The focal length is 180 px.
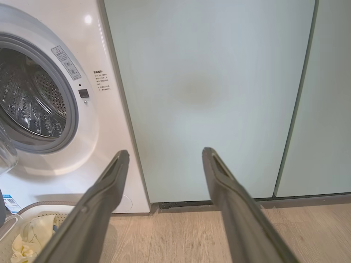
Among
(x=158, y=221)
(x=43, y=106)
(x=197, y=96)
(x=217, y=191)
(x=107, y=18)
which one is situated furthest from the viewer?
(x=158, y=221)

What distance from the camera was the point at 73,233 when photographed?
5.8cm

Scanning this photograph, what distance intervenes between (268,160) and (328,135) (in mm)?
165

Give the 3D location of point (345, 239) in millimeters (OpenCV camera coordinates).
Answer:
(517, 329, 537)

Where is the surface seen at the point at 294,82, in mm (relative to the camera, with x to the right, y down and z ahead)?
(270, -111, 415)

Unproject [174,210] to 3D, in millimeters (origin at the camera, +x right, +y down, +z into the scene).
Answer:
(-7, 299, 676)

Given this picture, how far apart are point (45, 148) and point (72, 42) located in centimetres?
34.8

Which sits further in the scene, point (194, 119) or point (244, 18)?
point (194, 119)

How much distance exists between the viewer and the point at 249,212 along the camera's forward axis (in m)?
0.067

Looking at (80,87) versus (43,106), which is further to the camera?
(43,106)

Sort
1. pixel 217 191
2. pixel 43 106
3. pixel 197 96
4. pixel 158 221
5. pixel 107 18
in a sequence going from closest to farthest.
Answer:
1. pixel 217 191
2. pixel 107 18
3. pixel 197 96
4. pixel 43 106
5. pixel 158 221

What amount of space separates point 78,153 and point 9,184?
32.5cm

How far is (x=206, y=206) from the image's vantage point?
679 millimetres

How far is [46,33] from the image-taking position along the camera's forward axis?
0.361m

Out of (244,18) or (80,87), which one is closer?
(244,18)

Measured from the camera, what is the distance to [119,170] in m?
0.090

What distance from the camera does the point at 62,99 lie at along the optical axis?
473 mm

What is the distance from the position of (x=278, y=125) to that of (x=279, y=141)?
51 mm

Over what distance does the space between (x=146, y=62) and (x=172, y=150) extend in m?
0.240

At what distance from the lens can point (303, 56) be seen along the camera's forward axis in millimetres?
387

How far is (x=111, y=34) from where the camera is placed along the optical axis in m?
0.371

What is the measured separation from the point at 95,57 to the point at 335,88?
21.77 inches

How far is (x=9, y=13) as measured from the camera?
1.100 ft
